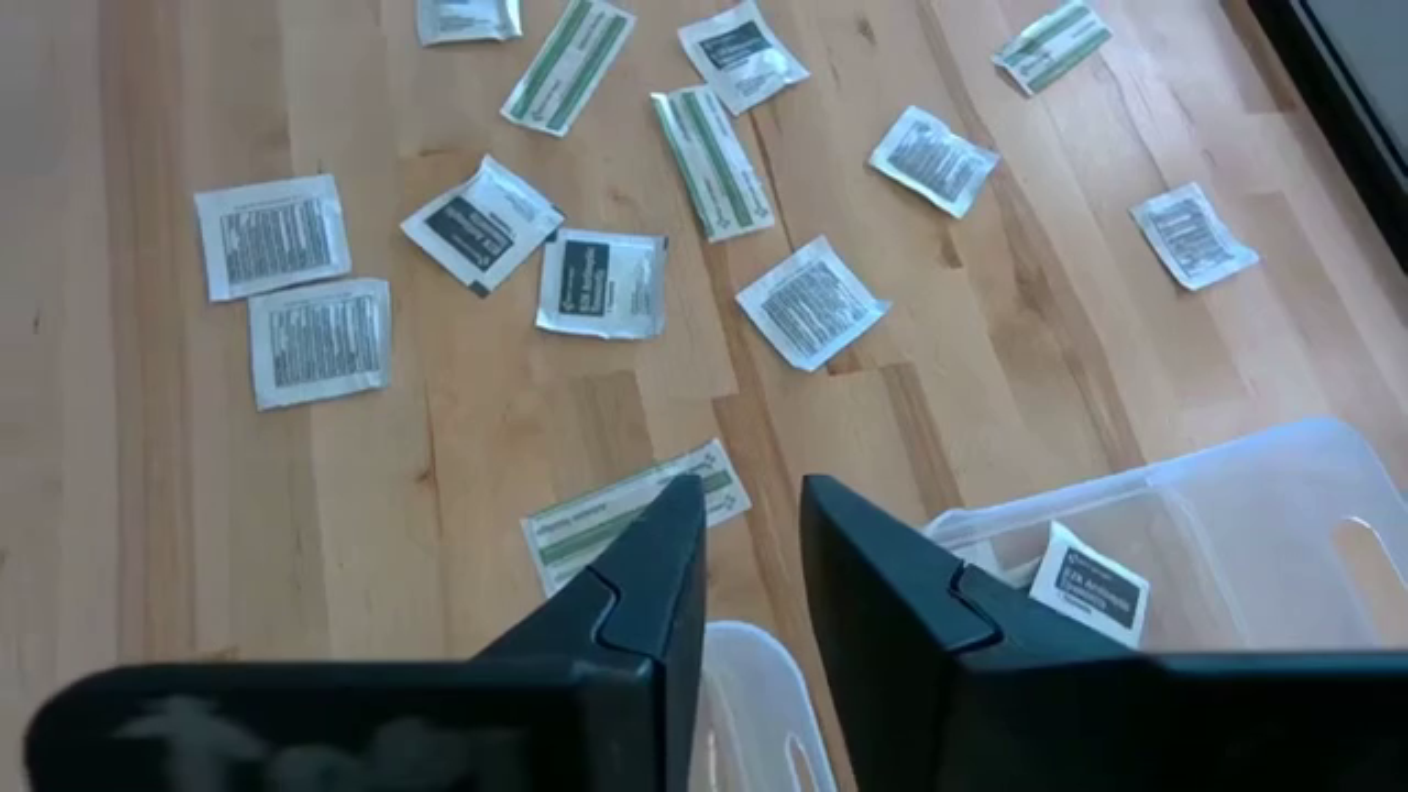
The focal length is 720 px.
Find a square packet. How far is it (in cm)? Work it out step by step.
Position in the image: (603, 267)
Edges: (542, 280), (663, 289)
Size in the image = √((663 - 542)² + (289 - 280)²) = 121 px
Actual size ≈ 5.4 cm
Depth = focal length · actual size / size in the image = 720 · 5.4 / 121 = 32.1 cm
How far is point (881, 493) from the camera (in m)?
0.32
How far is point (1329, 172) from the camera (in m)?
0.42
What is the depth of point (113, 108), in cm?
31.8
